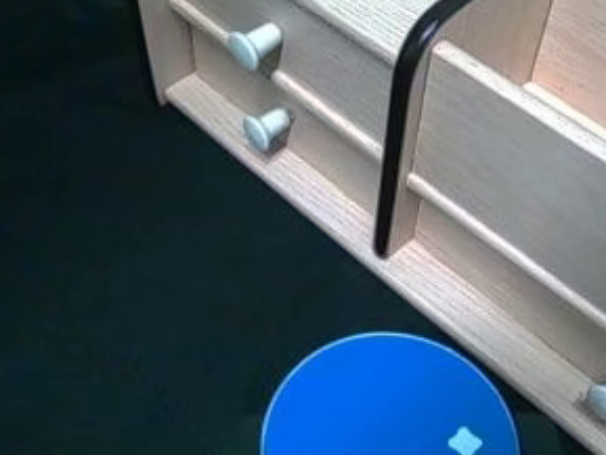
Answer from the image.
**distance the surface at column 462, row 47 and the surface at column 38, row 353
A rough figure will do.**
Roughly 15 cm

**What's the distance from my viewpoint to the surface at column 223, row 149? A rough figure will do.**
Roughly 29 cm

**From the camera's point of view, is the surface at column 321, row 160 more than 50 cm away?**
No

